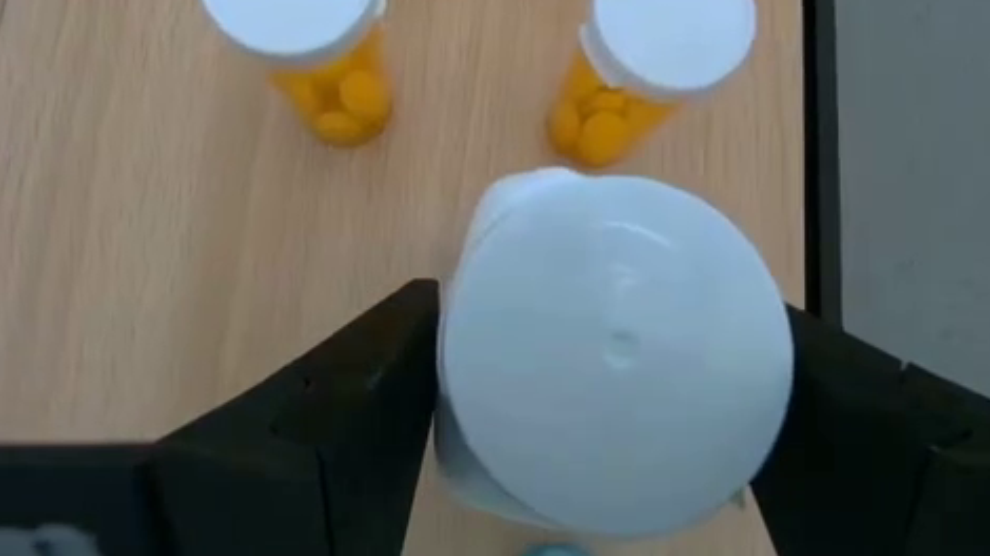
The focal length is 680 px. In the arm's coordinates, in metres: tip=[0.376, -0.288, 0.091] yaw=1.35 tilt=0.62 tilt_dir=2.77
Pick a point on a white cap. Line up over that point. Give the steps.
White cap: at (611, 356)
Spot straight below the gripper: (570, 301)
Offset right in the image ≈ -0.002 m
Offset up in the image ≈ -0.009 m
Image right, in the arm's axes = (cos(yaw), sin(yaw)) = (cos(1.35), sin(1.35)) = (0.219, 0.976)
Image up, in the arm's axes = (-sin(yaw), cos(yaw)) = (-0.976, 0.219)
Move = offset right × image right + offset up × image up = -0.002 × (0.219, 0.976) + (-0.009) × (-0.976, 0.219) = (0.008, -0.004) m
Goal = tip + move = (0.376, -0.288) + (0.008, -0.004) = (0.384, -0.292) m
Distance to move = √(0.008² + (-0.004)²) = 0.009 m
Lined up to begin with (within 0.02 m)? 0.009 < 0.02, so yes
